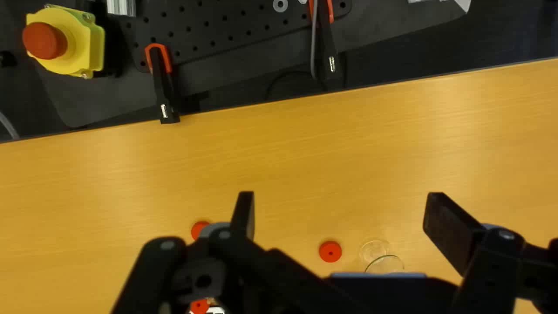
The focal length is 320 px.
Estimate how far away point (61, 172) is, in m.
0.509
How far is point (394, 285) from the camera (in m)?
0.092
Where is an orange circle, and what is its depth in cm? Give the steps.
Position in the image: (330, 250)
Endpoints: (318, 251), (341, 251)
Apparent size = 341 - 318 = 23 px
Real size: about 3.8 cm
Distance = focal length * real size / apparent size = 320 * 3.8 / 23 = 52.9 cm
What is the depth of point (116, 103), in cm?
47.5
